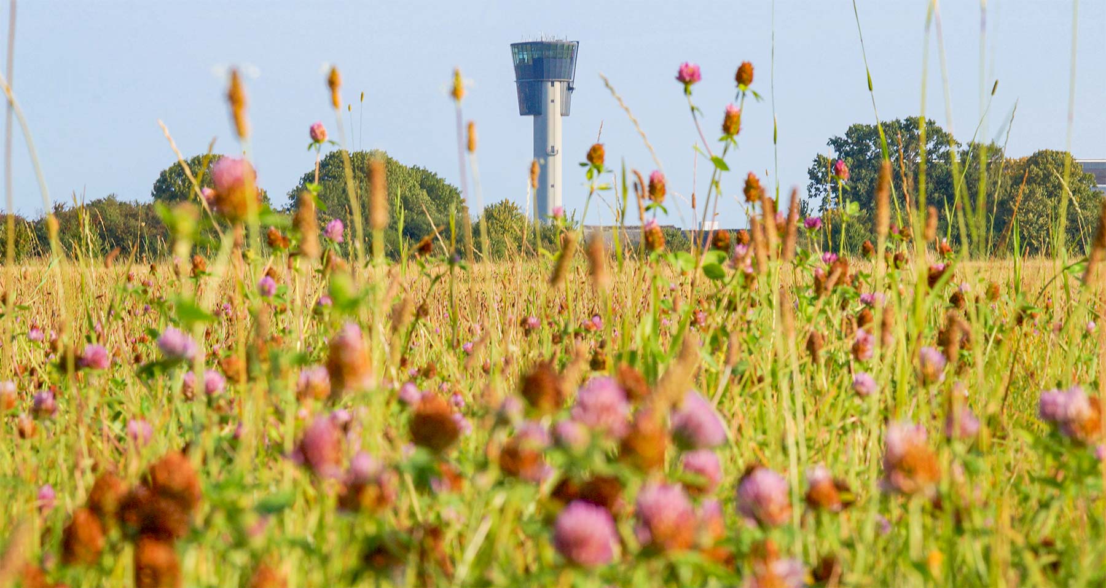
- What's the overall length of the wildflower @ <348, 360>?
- 27 mm
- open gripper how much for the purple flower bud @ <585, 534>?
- 24 mm
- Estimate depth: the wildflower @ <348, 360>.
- 541 mm
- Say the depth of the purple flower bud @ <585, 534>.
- 537 mm
